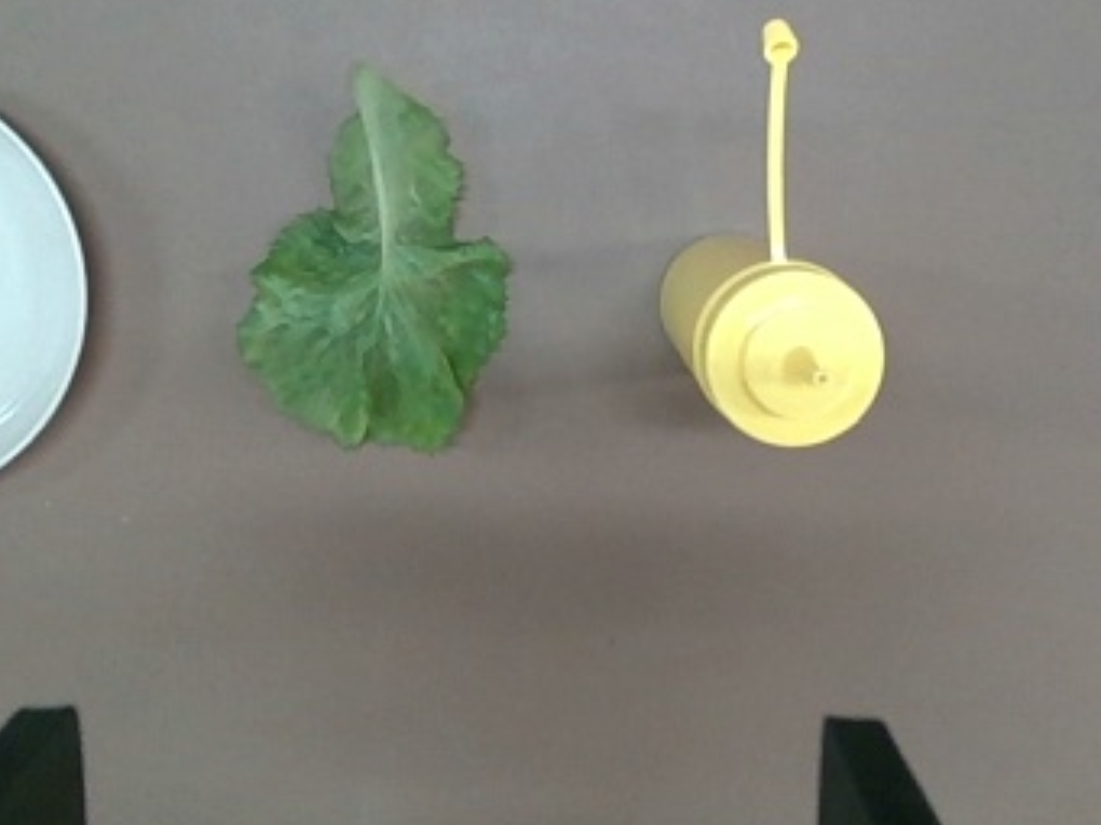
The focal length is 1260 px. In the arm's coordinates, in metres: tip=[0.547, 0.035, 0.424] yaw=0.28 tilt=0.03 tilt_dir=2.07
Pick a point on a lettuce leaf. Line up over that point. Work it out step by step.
Lettuce leaf: at (377, 321)
Going straight down, the gripper lands at: (518, 338)
Offset right in the image ≈ -0.064 m
Offset up in the image ≈ 0.010 m
Image right, in the arm's axes = (cos(yaw), sin(yaw)) = (cos(0.28), sin(0.28)) = (0.961, 0.276)
Image up, in the arm's axes = (-sin(yaw), cos(yaw)) = (-0.276, 0.961)
Move = offset right × image right + offset up × image up = -0.064 × (0.961, 0.276) + 0.010 × (-0.276, 0.961) = (-0.064, -0.008) m
Target = tip + move = (0.547, 0.035) + (-0.064, -0.008) = (0.483, 0.027) m
Distance to move = √((-0.064)² + (-0.008)²) = 0.064 m
Lined up to begin with (within 0.02 m)? 0.064 ≥ 0.02, so no
